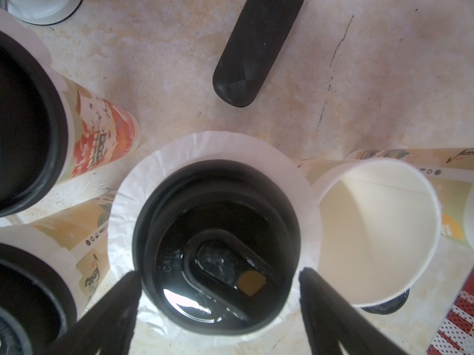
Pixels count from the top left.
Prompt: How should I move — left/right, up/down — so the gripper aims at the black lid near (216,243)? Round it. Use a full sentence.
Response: Lining the jaws up with the black lid near (216,243) requires a translation of 0.00 m to the left and 0.02 m up.

